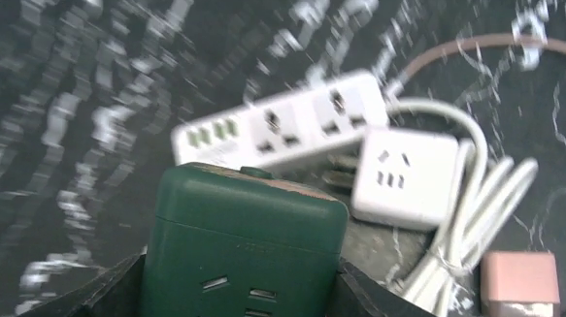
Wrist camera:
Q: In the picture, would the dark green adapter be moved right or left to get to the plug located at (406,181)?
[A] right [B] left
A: A
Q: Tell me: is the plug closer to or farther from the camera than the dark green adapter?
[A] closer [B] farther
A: B
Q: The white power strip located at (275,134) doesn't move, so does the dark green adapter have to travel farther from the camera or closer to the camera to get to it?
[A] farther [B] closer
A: A
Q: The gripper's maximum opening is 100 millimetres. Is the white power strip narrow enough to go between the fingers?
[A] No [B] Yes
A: B
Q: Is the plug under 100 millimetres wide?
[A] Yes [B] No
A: A
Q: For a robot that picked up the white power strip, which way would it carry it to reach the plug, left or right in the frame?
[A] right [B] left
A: A
